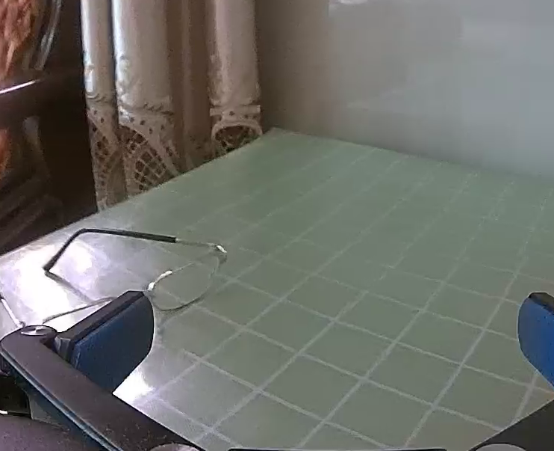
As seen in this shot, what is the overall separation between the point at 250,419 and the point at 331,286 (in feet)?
0.388

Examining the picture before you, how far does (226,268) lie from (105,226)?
0.386ft

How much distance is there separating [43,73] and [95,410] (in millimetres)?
713

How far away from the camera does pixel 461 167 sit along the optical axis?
19.92 inches

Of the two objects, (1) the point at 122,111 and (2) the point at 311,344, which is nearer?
(2) the point at 311,344

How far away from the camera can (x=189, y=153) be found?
0.675m

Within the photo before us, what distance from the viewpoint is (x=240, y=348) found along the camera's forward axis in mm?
291

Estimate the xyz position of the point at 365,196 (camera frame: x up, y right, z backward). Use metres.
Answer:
(0.024, 0.073, -0.460)

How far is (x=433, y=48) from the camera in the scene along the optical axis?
530 millimetres

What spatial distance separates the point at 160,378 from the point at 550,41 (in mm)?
435

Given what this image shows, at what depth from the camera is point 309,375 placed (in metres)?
0.270

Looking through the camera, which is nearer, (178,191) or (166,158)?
(178,191)

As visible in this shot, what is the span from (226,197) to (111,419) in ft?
1.306

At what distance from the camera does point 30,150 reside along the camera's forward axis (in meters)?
0.720

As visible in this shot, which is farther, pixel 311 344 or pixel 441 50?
pixel 441 50

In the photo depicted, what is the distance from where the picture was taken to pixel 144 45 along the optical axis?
0.590 meters

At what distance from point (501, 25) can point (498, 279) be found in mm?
276

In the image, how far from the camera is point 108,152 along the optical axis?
653 millimetres

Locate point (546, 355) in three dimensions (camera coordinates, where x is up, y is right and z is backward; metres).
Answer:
(-0.032, 0.062, -0.118)

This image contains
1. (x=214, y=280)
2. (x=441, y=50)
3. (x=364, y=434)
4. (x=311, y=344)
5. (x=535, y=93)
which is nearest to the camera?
(x=364, y=434)

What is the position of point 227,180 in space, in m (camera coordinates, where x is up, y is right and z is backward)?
(0.040, -0.045, -0.501)

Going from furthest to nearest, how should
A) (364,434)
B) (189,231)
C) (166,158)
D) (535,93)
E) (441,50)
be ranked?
(166,158) → (441,50) → (535,93) → (189,231) → (364,434)

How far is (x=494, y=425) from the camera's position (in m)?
0.227
